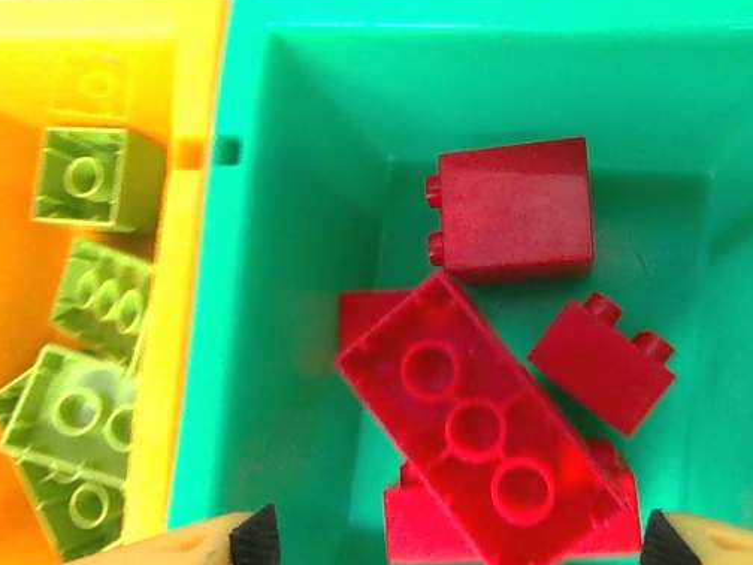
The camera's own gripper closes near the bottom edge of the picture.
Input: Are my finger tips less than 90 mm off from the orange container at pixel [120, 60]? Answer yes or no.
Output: No.
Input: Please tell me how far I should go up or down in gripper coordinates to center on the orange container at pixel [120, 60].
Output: 68 mm up.
